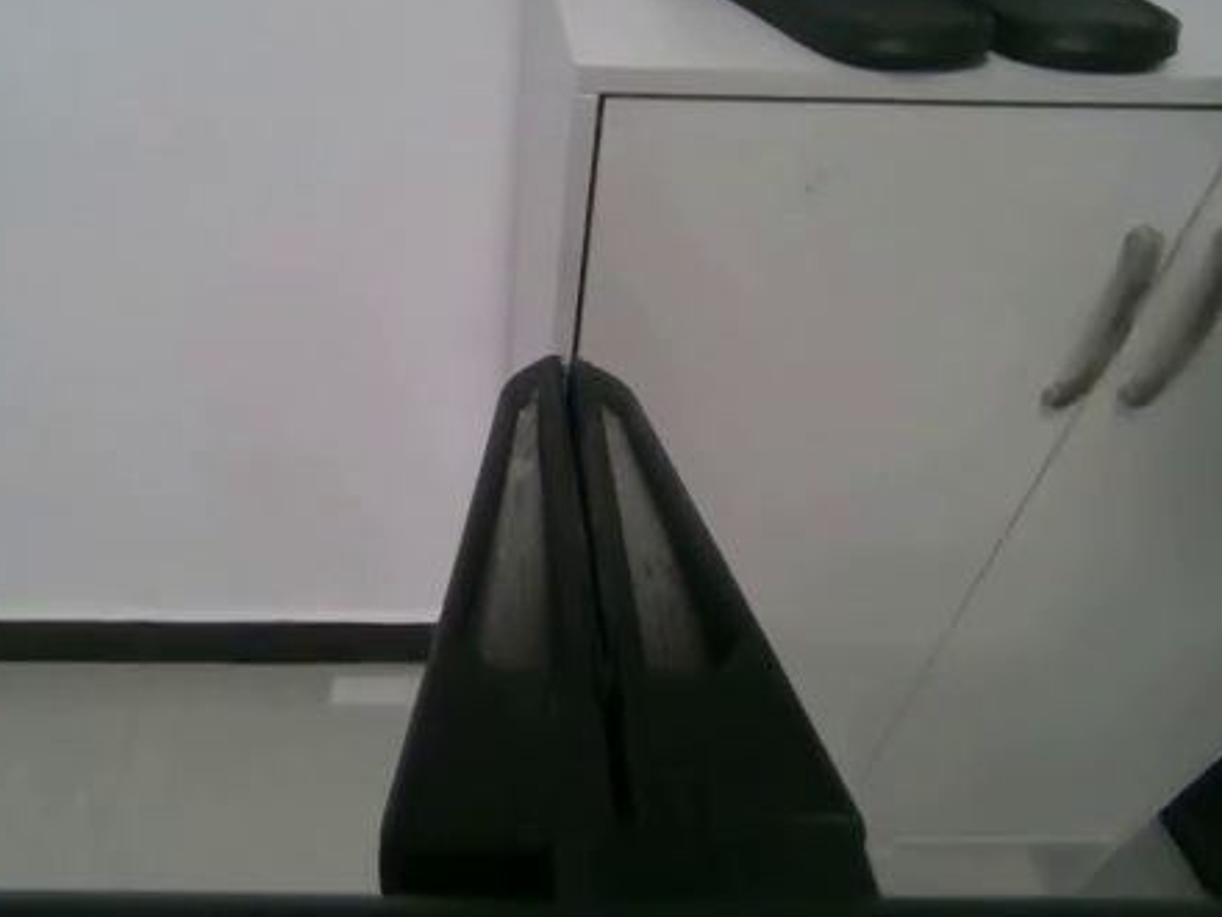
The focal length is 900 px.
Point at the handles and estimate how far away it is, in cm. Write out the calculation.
Pixel: (1101, 320)
Endpoints: (1062, 408), (1154, 233)
Size in the image = sqrt((1154 - 1062)^2 + (408 - 233)^2) = 198 px
Physical size: about 8.6 cm
Depth = focal length * physical size / size in the image = 900 * 8.6 / 198 = 39.1 cm
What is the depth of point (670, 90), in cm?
31.6
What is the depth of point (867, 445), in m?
0.436
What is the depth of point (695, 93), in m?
0.318
